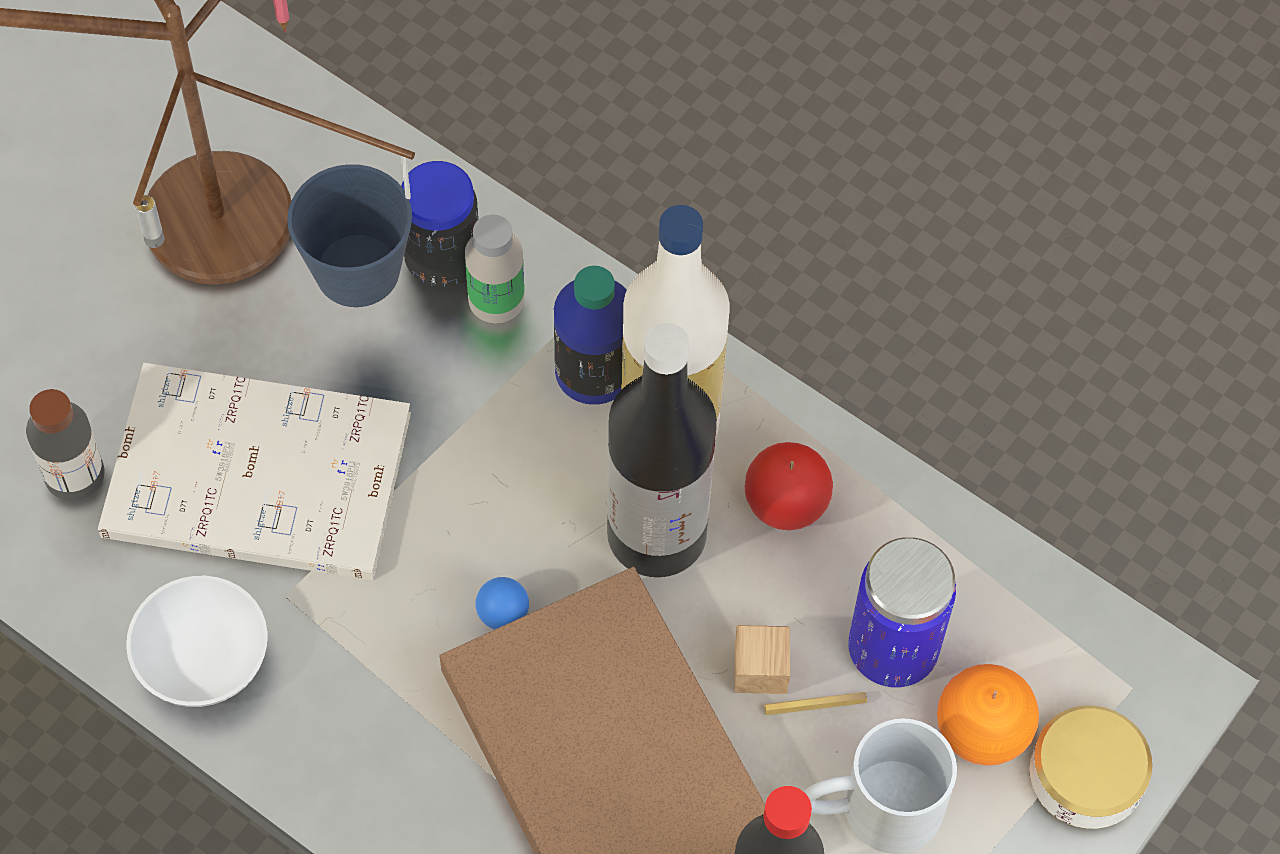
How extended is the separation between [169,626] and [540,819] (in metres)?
0.321

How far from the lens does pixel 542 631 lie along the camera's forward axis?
210.3 centimetres

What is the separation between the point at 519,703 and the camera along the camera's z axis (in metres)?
2.077

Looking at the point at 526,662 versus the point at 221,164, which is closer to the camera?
the point at 526,662

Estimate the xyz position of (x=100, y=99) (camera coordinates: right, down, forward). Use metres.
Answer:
(-0.442, -0.268, 2.346)

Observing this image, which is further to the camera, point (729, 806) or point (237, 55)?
point (237, 55)

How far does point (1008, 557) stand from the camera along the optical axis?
7.130 feet

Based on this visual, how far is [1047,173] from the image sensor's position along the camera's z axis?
3.213 meters

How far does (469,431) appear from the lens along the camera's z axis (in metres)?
2.213

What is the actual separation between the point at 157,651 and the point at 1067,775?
67.2cm

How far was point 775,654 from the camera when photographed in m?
2.091

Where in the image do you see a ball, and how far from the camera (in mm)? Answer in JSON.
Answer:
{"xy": [501, 602], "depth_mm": 2106}

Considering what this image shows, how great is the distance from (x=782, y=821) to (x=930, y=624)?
0.818 ft

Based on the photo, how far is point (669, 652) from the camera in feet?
6.880

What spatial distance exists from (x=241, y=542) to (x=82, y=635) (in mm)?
136

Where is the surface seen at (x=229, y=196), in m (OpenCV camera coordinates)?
(-0.328, -0.184, 2.290)

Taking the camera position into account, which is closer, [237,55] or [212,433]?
[212,433]

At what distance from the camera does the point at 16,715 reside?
114.26 inches
